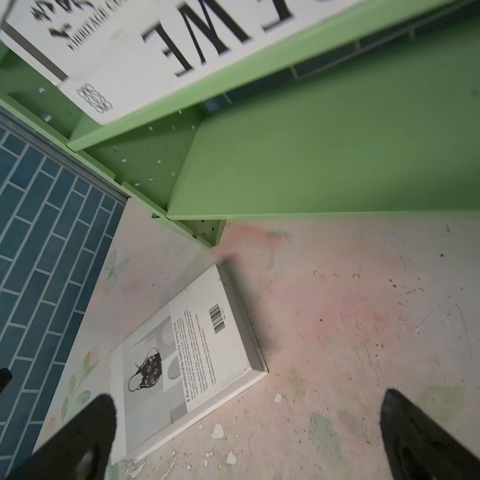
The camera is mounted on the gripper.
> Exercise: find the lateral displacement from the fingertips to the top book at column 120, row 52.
left by 74 millimeters
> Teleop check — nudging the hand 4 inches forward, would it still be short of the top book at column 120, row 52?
yes
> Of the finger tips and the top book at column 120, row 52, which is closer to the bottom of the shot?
the finger tips
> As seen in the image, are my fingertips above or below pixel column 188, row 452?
above
